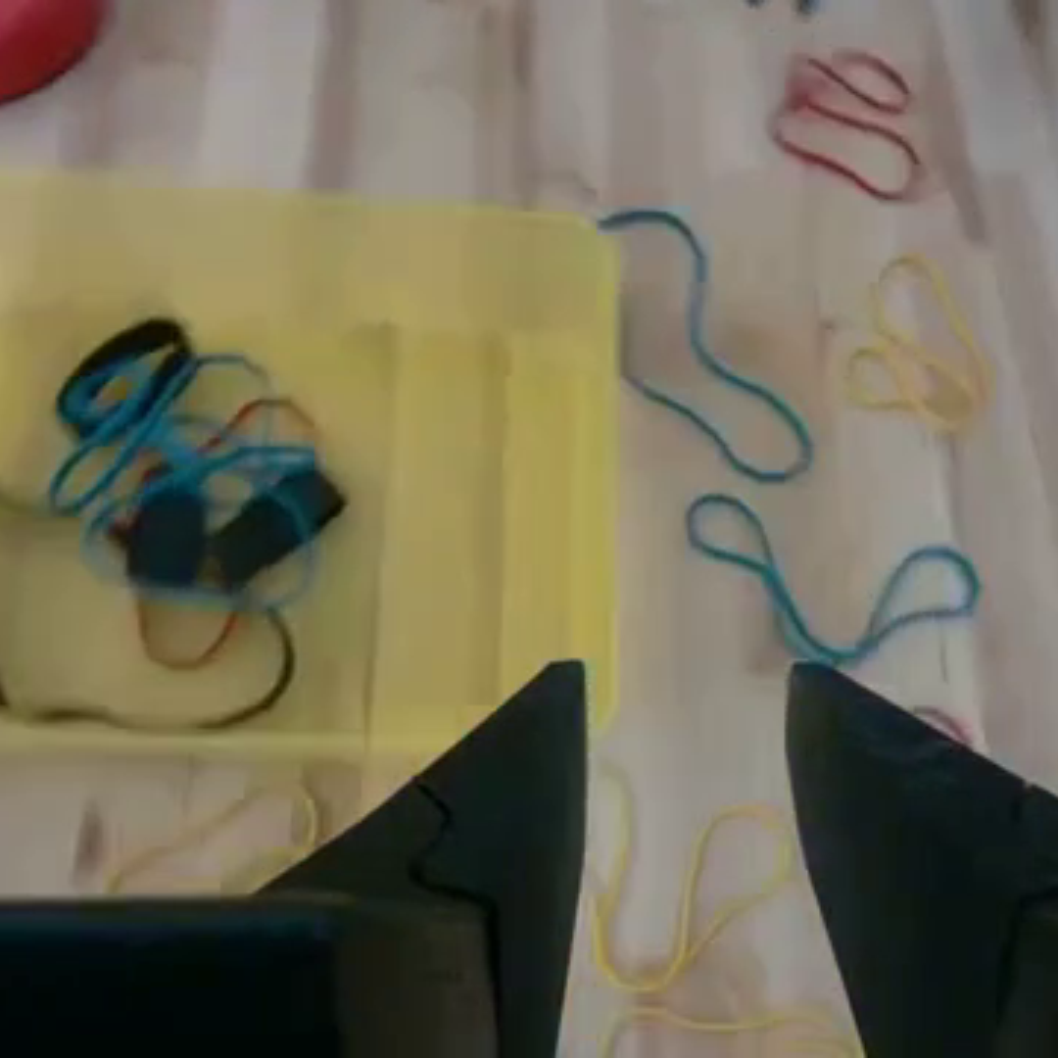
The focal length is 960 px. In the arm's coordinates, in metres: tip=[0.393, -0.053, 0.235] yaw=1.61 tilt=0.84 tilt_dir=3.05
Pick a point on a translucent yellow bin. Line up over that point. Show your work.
Translucent yellow bin: pixel (424, 312)
Where the gripper would land: (539, 915)
Offset right in the picture ≈ -0.055 m
Offset up in the picture ≈ 0.217 m
Picture right, in the arm's axes = (cos(yaw), sin(yaw)) = (cos(1.61), sin(1.61)) = (-0.039, 0.999)
Picture up, in the arm's axes = (-sin(yaw), cos(yaw)) = (-0.999, -0.039)
Move = offset right · picture right + offset up · picture up = -0.055 · (-0.039, 0.999) + 0.217 · (-0.999, -0.039) = (-0.215, -0.063) m
Goal = tip + move = (0.393, -0.053) + (-0.215, -0.063) = (0.178, -0.116) m
Length of the move = √((-0.215)² + (-0.063)²) = 0.224 m
Lined up already (within 0.02 m)? 0.224 ≥ 0.02, so no
